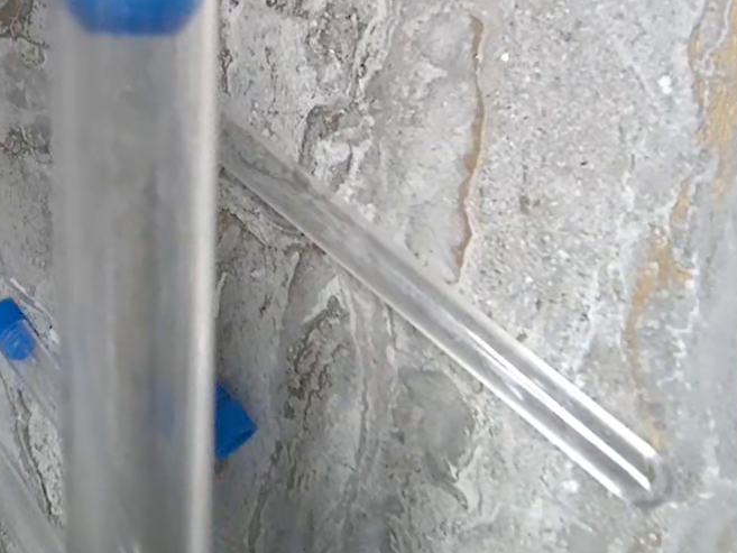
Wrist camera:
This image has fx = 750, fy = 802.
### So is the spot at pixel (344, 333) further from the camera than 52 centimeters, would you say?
Nope

